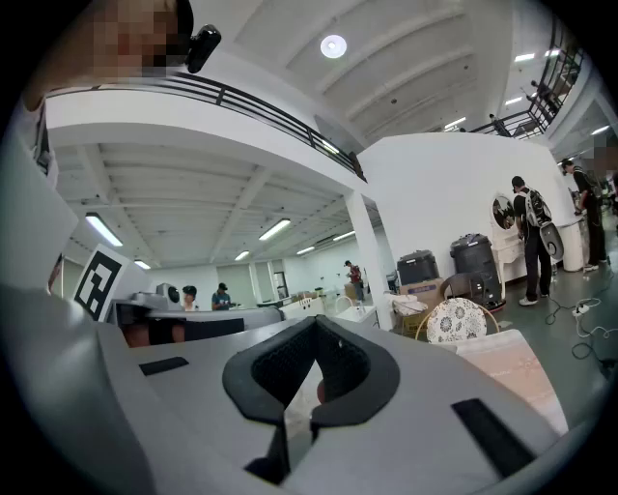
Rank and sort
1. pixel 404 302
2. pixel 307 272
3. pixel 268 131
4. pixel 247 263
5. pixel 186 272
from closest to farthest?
pixel 268 131
pixel 404 302
pixel 186 272
pixel 247 263
pixel 307 272

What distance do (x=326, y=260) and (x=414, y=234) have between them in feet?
13.685

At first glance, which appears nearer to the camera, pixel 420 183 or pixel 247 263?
pixel 420 183

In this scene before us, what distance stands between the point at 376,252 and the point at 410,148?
223.7 cm

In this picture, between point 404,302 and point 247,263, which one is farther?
point 247,263

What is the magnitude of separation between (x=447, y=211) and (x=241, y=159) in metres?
3.024

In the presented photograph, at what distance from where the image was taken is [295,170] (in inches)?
58.89

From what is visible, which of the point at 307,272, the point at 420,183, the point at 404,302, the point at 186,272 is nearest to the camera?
the point at 404,302

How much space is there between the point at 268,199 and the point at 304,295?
439.2cm

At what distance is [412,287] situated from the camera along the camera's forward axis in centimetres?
167.2

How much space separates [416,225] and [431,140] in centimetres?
169.3

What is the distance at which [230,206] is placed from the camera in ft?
7.015

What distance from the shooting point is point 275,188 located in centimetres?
206.0

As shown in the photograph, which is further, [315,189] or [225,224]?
[225,224]

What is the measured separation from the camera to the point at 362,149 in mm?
4450

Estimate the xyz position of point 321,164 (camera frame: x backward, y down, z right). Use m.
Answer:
(-1.697, -1.024, 0.092)

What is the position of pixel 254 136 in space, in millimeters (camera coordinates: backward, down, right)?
(-1081, -986, -535)

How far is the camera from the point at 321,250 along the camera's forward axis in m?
6.329

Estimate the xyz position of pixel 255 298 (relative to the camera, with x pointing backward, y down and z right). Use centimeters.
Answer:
(-530.6, 204.6, -228.5)

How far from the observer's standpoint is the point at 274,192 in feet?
7.133

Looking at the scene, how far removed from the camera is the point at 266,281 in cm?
559.2

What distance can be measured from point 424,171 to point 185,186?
375.7 cm

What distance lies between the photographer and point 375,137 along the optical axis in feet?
16.624
